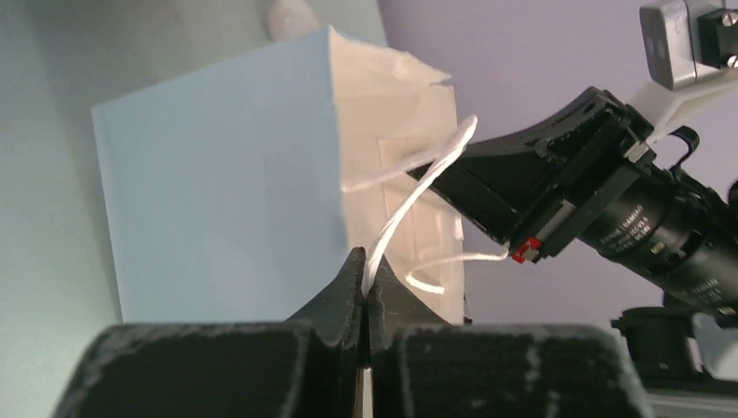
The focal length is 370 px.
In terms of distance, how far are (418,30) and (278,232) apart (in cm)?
81.6

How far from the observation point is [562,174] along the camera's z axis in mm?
208

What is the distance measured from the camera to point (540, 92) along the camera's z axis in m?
0.75

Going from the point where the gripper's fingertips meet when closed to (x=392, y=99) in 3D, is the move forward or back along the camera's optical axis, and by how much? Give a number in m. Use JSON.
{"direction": "forward", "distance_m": 0.057}

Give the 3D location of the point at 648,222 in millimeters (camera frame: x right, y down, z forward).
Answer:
(154, 7, 205)

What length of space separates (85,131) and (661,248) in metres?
0.46

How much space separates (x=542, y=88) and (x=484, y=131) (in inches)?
5.53

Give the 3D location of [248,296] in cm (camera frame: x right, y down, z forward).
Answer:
(-7.0, 4.9, 21.4)

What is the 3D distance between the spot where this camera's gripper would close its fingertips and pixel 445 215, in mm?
118

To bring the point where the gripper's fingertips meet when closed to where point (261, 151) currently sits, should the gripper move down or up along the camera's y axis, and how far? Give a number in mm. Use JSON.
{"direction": "up", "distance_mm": 49}

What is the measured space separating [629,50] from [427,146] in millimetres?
652

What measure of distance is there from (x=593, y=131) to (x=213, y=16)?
1.564 feet

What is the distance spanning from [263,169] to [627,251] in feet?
0.69

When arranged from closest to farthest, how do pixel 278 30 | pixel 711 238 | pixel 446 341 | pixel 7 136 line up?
pixel 446 341 → pixel 711 238 → pixel 7 136 → pixel 278 30

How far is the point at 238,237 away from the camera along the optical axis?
214 mm

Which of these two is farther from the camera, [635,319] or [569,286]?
[569,286]

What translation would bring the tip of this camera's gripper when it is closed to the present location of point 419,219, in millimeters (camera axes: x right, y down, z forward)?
(34, -11, 102)

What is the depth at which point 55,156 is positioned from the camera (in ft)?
1.05

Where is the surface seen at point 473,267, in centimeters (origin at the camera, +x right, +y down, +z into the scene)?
(24.5, 13.6, 89.0)

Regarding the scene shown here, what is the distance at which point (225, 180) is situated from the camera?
0.703ft

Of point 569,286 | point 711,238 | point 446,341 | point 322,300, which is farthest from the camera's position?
point 569,286

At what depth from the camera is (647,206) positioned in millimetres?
204

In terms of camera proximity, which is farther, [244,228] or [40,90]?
[40,90]

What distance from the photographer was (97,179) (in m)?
0.34

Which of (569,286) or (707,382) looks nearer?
(707,382)

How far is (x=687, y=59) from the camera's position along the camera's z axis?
177 millimetres

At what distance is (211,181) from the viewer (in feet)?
0.72
